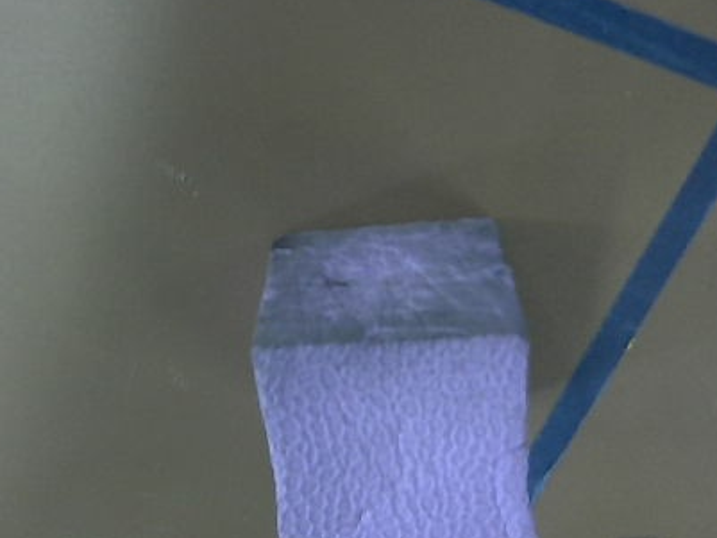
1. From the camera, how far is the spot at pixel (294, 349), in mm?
168
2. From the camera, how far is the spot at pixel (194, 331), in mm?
237
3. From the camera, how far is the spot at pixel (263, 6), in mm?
200
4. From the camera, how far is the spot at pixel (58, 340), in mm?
239
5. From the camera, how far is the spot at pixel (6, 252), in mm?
228
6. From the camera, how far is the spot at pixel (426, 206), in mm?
221
